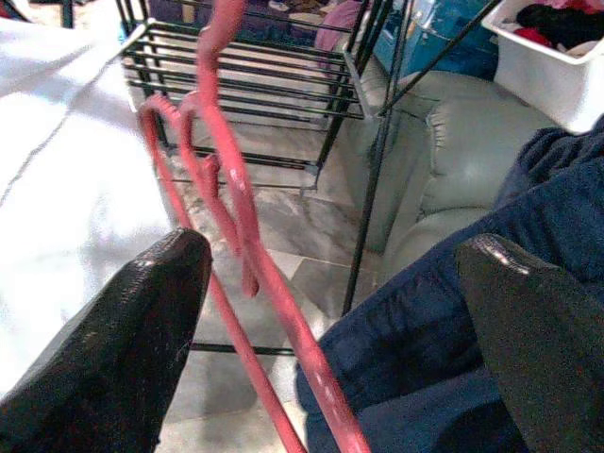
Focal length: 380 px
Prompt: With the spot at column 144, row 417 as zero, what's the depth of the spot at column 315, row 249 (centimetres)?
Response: about 100.2 centimeters

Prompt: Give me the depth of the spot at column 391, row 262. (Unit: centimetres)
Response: about 83.8 centimeters

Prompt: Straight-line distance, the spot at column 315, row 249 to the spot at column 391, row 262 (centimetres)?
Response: about 28.1 centimeters

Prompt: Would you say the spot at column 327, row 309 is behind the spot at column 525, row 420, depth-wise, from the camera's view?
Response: yes

